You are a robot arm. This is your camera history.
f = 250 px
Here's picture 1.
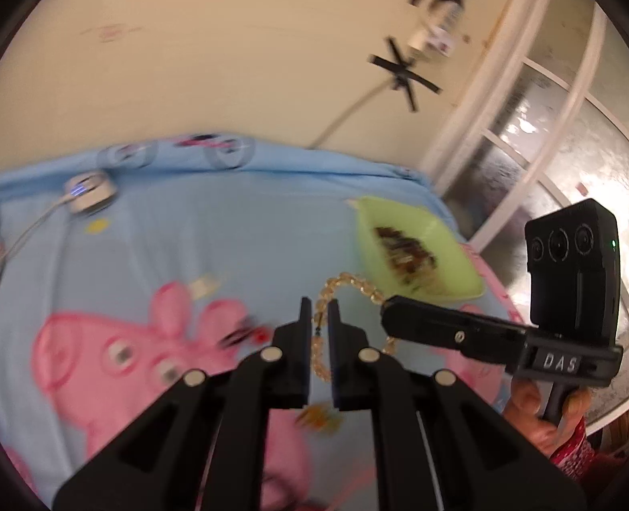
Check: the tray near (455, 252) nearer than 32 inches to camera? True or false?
True.
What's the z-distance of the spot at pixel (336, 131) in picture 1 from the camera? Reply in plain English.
Its depth is about 16.8 inches.
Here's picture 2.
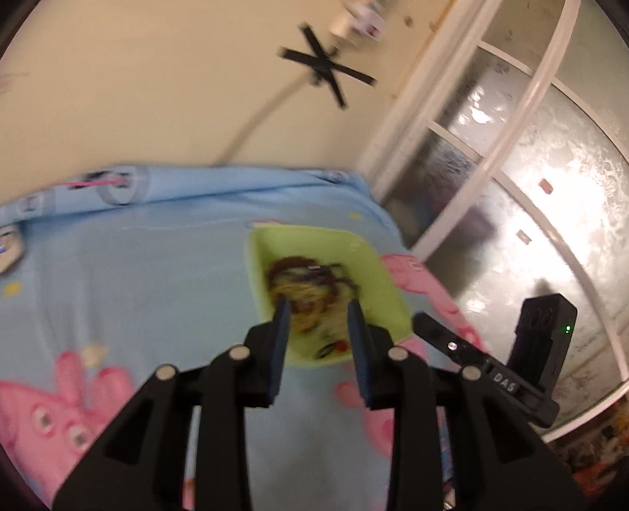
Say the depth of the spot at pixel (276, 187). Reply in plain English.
Roughly 16.9 inches.
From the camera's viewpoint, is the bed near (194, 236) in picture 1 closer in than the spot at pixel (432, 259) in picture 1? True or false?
True.
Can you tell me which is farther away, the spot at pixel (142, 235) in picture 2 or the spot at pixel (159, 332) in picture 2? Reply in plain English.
The spot at pixel (142, 235) in picture 2, I'd say.
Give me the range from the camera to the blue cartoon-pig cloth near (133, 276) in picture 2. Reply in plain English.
That's 8.5 inches.
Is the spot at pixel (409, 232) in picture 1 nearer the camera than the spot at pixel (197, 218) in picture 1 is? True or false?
False.
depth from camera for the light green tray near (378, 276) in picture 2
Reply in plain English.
The camera is 12.6 inches from the light green tray near (378, 276) in picture 2.
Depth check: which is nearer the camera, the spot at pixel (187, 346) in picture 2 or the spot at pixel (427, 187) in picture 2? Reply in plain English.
The spot at pixel (187, 346) in picture 2 is closer.
